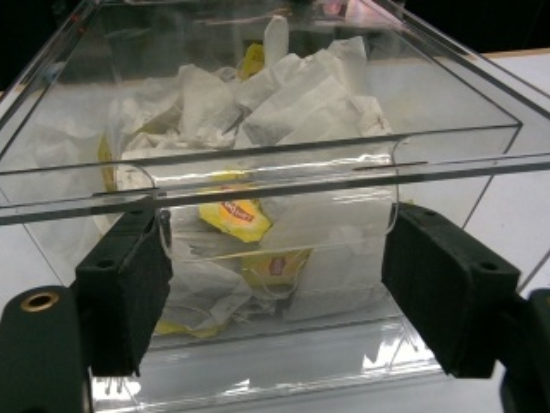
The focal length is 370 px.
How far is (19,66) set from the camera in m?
1.138

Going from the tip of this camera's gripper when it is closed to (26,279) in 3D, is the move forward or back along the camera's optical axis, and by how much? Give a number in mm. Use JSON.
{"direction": "back", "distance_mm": 41}

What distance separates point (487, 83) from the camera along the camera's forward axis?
0.123m

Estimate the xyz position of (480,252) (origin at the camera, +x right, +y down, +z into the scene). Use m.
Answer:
(0.040, 0.009, 0.077)

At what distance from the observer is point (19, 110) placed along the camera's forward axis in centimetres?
9.1

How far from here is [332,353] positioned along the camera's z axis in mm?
168

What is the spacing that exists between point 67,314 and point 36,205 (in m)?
0.021

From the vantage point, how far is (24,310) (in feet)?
0.196

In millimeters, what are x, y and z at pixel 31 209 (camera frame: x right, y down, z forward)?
(-47, 0, 67)

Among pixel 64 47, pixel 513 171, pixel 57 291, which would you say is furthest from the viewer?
pixel 64 47

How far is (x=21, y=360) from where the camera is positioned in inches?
1.98

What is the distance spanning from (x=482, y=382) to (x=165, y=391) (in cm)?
13.2

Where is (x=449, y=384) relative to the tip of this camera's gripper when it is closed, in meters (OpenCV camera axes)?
(0.073, 0.067, 0.047)

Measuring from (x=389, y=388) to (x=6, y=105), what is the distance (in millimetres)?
171

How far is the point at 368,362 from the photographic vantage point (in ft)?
0.545

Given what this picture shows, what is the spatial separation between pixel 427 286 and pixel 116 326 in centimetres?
6.5

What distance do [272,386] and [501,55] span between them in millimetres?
460

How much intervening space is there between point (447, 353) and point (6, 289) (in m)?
0.097

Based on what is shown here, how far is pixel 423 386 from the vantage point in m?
0.160

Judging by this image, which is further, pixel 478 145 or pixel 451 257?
pixel 478 145

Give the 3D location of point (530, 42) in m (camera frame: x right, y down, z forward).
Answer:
(0.837, -0.541, 1.299)

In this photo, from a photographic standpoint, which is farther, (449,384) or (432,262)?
(449,384)

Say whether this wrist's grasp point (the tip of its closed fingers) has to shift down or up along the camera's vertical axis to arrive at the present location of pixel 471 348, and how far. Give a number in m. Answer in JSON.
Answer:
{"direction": "down", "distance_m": 0.019}

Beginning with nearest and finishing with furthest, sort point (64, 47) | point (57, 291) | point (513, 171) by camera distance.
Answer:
point (57, 291), point (513, 171), point (64, 47)

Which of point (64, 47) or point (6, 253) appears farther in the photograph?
point (64, 47)

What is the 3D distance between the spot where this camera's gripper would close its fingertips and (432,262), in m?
0.047

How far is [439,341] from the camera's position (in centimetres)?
8.0
